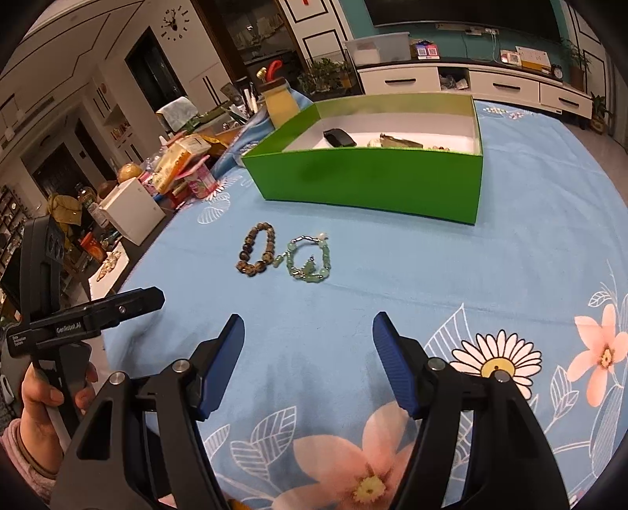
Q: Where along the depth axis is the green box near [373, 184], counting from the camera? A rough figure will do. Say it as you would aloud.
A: Twenty-two centimetres
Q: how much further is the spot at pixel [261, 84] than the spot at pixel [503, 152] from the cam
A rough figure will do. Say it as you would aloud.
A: Nineteen centimetres
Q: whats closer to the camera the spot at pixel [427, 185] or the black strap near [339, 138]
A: The spot at pixel [427, 185]
